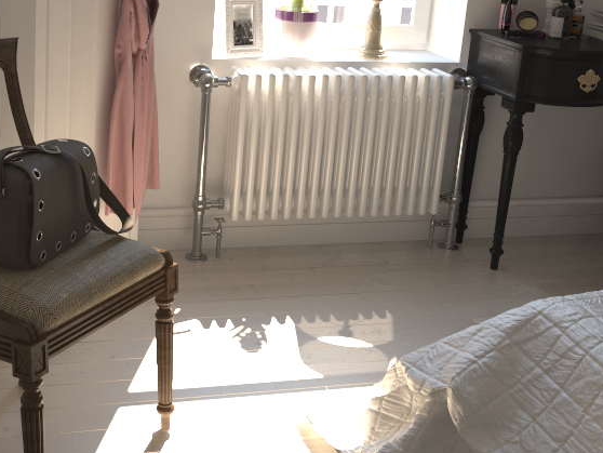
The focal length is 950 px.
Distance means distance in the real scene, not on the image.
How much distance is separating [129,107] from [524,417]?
1.39m

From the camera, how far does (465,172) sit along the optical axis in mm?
3670

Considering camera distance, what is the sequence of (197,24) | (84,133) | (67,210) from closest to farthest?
(67,210) → (84,133) → (197,24)

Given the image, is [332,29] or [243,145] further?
[332,29]

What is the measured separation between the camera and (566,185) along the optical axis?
154 inches

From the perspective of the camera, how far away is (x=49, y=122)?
251cm

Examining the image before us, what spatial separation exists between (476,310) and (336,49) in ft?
3.71

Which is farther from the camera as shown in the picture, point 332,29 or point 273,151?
point 332,29

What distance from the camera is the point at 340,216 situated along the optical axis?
3.61 meters

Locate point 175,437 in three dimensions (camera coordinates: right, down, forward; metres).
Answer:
(-0.30, 0.50, 2.31)

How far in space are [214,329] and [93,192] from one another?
2.84ft

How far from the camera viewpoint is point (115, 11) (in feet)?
8.75

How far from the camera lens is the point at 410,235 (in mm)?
3735

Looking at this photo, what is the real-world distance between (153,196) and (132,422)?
45.2 inches

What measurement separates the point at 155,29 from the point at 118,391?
4.15 feet

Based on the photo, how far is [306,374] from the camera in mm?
2671

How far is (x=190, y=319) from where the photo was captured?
291 centimetres

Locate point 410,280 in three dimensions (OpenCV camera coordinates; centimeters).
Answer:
(37, 18, 337)

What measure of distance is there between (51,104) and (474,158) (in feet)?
5.74

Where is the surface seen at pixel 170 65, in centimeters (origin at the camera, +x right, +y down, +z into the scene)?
(-45, -55, 319)

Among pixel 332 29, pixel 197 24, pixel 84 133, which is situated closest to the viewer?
pixel 84 133

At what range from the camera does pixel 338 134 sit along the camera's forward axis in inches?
132

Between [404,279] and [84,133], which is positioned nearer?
[84,133]
